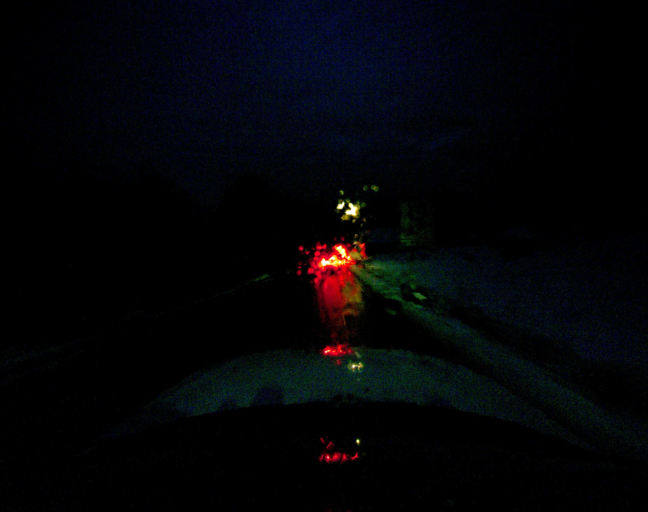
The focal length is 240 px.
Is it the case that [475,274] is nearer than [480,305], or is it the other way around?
[480,305]

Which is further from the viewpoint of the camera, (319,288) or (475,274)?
(475,274)

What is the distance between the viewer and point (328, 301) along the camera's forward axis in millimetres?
8059

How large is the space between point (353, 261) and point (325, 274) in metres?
5.99

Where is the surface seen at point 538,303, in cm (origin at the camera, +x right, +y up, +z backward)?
(640, -148, -738)

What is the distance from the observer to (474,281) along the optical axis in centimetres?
1209

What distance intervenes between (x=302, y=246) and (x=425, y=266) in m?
55.2

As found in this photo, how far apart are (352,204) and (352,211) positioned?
765 mm

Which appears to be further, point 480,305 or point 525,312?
point 480,305

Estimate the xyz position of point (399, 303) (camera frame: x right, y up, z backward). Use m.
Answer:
(2.30, -1.56, -7.88)

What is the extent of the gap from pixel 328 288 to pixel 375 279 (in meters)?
4.14

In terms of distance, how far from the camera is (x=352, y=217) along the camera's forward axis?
2662 centimetres

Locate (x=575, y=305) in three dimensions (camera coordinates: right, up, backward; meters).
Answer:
(6.97, -1.42, -6.86)

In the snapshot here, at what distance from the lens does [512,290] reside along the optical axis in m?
9.36

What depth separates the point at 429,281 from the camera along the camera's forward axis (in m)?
13.4

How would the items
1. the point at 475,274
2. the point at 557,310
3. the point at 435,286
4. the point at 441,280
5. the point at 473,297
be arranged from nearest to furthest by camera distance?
the point at 557,310 < the point at 473,297 < the point at 435,286 < the point at 441,280 < the point at 475,274

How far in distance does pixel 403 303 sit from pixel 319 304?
2680 millimetres

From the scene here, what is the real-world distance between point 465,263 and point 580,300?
1384 cm

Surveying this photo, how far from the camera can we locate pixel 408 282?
44.2 ft

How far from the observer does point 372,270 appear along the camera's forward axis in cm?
2154

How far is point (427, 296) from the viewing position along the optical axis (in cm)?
848

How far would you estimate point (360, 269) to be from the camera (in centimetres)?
2202

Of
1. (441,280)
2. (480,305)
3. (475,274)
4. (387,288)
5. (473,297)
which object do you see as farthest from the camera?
(475,274)
